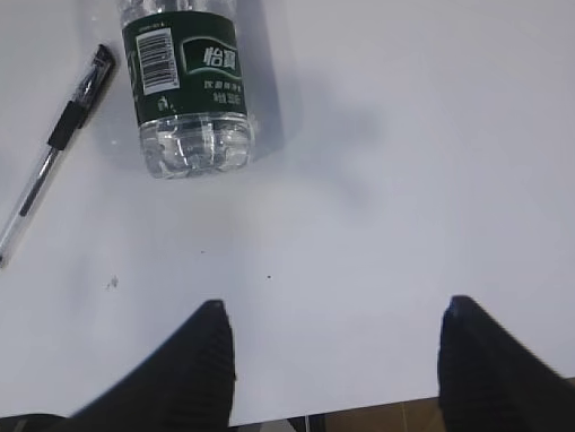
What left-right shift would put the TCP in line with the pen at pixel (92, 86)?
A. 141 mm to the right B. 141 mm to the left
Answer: B.
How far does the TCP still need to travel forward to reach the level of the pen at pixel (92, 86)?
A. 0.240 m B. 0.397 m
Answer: A.
